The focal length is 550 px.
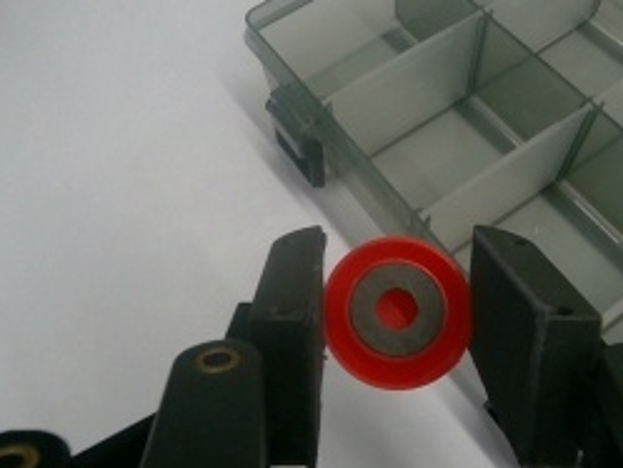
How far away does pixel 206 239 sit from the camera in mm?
198

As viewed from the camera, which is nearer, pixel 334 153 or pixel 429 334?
pixel 429 334

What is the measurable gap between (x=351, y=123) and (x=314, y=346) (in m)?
0.118

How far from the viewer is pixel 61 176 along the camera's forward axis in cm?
21.9

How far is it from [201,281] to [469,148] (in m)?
0.107

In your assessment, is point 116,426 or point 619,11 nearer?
point 116,426

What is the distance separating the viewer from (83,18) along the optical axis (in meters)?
0.258

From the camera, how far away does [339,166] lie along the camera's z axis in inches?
7.18

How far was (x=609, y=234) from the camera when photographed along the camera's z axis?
0.574 feet

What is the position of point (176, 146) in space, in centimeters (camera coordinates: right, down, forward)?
(-5.3, -3.4, 21.8)

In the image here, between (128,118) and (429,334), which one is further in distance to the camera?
(128,118)

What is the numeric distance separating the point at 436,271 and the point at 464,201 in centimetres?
6.9

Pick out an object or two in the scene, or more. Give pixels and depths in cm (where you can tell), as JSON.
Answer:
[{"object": "red wheel", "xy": [396, 316], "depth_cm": 8.8}, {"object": "clear divided box", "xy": [619, 163]}]

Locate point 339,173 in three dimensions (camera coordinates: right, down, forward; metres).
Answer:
(0.010, -0.021, 0.189)

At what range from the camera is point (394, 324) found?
0.288ft

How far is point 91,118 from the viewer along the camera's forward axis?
0.755 ft

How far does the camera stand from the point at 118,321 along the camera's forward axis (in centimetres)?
18.8

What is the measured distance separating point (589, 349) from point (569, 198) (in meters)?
0.129
